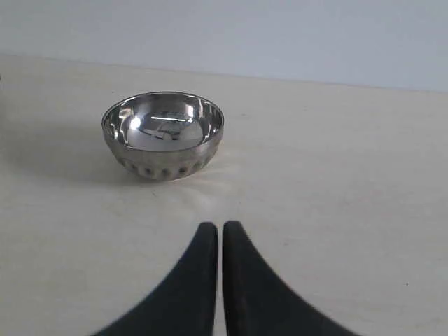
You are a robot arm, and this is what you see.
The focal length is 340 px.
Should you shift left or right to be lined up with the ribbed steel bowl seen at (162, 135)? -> Left
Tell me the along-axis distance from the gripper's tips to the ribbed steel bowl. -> 30.9 centimeters
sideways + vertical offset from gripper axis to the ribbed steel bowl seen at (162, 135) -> 7.1 centimeters left and 5.7 centimeters down
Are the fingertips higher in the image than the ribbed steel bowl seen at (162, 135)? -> No
